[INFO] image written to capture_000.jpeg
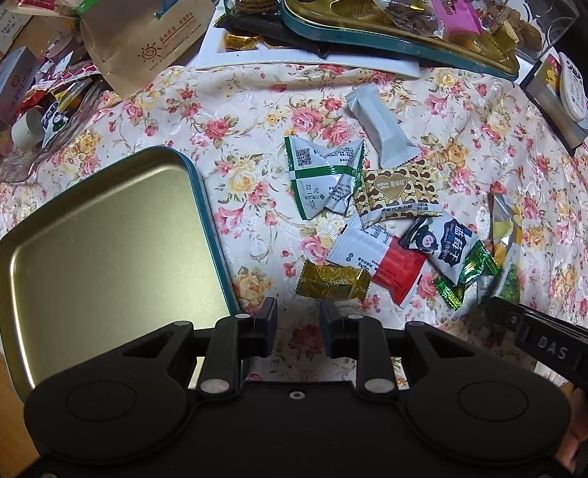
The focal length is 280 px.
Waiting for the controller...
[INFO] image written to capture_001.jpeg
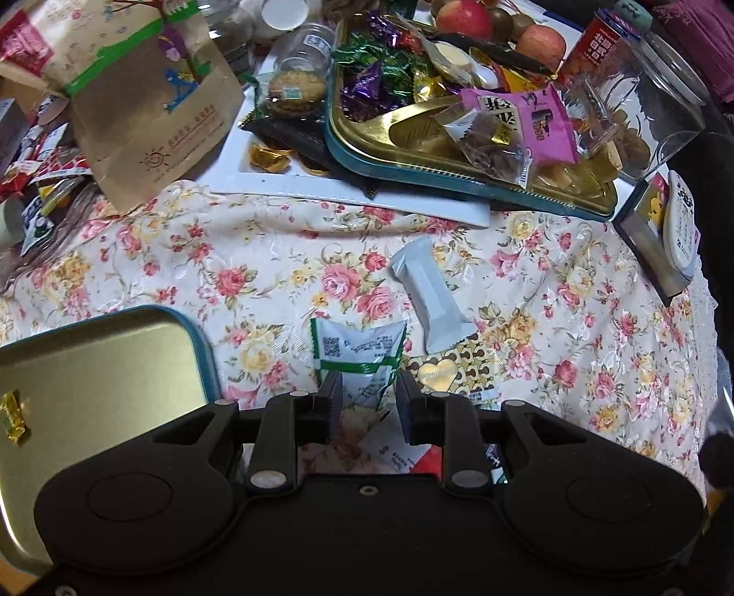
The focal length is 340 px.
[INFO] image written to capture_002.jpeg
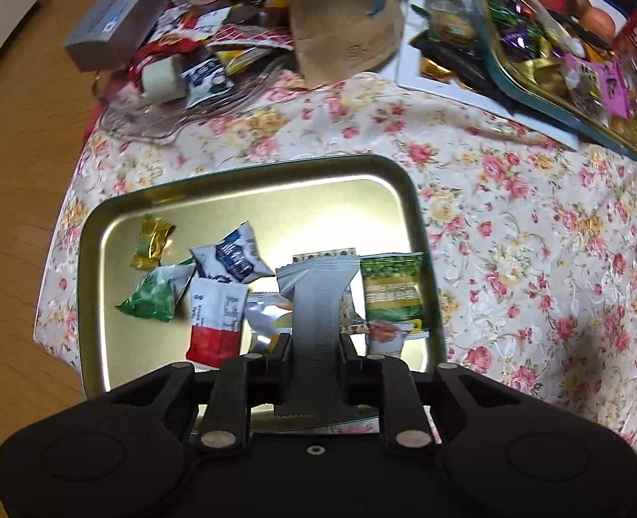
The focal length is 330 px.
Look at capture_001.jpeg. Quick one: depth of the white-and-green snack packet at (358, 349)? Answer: Somewhere near 202 mm.
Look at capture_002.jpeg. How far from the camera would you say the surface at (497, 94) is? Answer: Around 277 mm.
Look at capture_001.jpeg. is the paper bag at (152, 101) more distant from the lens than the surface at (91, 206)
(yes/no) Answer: No.
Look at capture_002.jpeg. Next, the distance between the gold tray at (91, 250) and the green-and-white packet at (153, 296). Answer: About 97 mm.
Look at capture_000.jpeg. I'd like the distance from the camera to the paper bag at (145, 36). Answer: Looks like 193 mm.
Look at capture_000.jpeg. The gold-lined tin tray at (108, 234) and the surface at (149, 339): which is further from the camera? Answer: That's the gold-lined tin tray at (108, 234).
